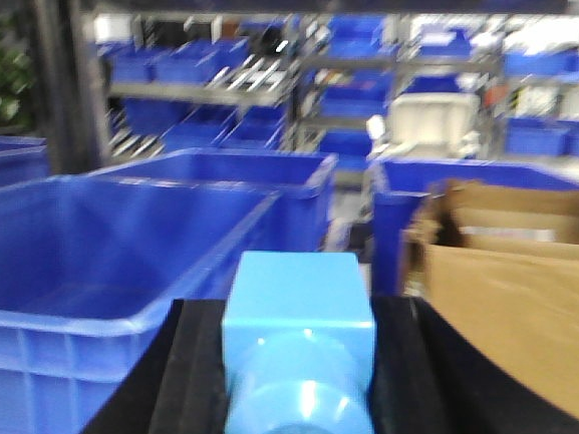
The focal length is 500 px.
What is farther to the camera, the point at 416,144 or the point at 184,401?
the point at 416,144

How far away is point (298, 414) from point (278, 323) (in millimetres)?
18

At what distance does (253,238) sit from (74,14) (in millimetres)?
631

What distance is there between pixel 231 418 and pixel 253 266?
0.04m

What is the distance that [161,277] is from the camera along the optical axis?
70.4 cm

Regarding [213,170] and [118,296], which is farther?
[213,170]

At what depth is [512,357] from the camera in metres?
0.34

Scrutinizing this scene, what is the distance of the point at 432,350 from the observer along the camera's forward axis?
3.78 inches

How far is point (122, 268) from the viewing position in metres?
0.71

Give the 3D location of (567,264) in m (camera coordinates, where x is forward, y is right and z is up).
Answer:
(0.322, 0.181, -0.031)

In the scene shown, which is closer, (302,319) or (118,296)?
(302,319)

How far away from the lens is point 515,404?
0.07 meters

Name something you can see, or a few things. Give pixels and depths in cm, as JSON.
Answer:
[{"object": "light-blue block", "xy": [298, 298], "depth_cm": 10.2}, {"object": "cardboard box", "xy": [526, 298], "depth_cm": 33.2}]

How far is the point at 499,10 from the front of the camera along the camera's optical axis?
914 mm

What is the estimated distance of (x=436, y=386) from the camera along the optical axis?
0.09 metres

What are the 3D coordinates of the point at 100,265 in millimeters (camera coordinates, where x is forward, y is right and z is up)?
(706, -266, -68)

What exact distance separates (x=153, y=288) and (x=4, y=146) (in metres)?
0.64

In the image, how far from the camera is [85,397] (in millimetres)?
283
